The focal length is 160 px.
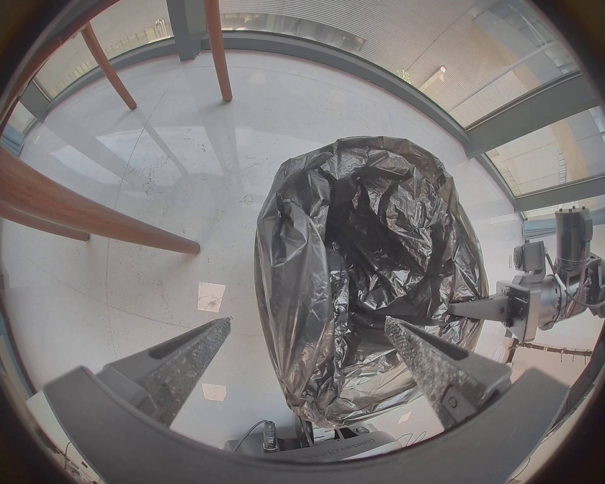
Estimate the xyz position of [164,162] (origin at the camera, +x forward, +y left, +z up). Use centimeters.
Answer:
(31.3, 35.2, 20.6)

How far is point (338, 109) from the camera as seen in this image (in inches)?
18.52

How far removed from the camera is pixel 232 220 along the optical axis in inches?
13.83

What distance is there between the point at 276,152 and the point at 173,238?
0.32 m

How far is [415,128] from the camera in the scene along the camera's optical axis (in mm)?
589

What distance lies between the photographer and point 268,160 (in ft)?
1.27

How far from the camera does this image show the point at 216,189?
1.137 ft

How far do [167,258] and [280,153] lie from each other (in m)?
0.38

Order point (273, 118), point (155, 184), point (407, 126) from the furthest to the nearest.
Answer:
point (407, 126), point (273, 118), point (155, 184)

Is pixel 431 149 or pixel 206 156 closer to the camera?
pixel 206 156

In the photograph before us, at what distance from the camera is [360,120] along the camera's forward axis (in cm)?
49.0

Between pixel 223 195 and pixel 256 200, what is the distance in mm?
79

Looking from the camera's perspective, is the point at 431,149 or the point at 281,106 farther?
the point at 431,149

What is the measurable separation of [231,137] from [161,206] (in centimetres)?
24.9

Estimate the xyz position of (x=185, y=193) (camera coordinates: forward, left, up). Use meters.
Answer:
(0.325, 0.276, 0.116)

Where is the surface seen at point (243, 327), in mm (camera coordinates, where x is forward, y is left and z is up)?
(338, 135, -196)

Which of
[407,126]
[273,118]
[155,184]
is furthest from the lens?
[407,126]

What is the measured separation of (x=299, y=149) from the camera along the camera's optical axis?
414mm

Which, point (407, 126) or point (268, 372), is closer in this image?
point (268, 372)

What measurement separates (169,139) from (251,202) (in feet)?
1.00

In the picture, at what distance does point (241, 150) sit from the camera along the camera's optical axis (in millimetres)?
370

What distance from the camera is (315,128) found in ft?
1.43

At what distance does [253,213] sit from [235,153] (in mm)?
167
